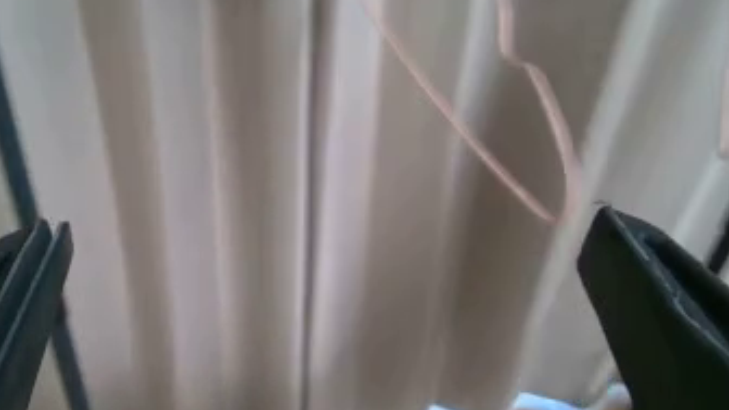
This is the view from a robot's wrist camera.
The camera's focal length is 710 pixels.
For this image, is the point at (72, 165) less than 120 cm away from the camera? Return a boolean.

True

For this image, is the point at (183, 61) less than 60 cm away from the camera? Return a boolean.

False

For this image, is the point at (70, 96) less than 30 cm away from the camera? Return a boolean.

False

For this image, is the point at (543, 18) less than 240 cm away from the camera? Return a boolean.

True

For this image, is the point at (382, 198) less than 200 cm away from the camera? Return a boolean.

True

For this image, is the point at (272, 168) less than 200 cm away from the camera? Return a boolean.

True

